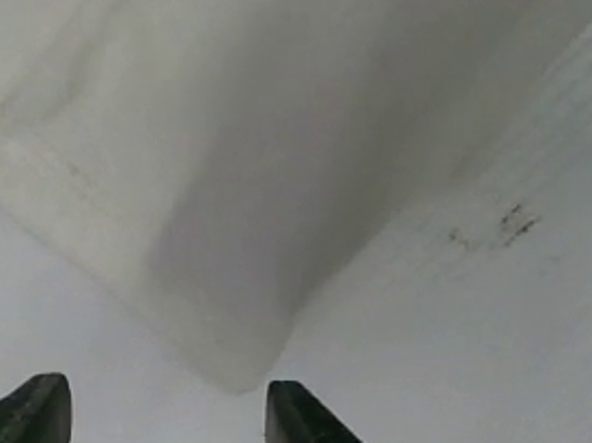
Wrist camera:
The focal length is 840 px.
[request] what's the gap in depth from point (457,213) to point (326,383)
I need it in millimetres. Use a full sentence.
[reply] The front-to-back separation from point (457,213) back to point (326,383) is 27 millimeters.
[request] Camera-to-point (91,181) range in millimetres? Use a full sentence.
[reply] The distance between the camera and point (91,181) comes out to 184 millimeters.
[request] Which is at a greater distance from the camera, point (80,50) or point (397,377)? Use a full sentence.
[reply] From the camera's viewpoint, the farther of point (80,50) and point (397,377) is point (397,377).
[request] What depth does the camera see point (283,259) at in millimetres? Use a full sentence.
[reply] From the look of it, point (283,259) is 186 millimeters from the camera.
[request] What's the range from the camera to point (565,388) in millimetres? Use a full sentence.
[reply] From the lens, point (565,388) is about 192 millimeters away.
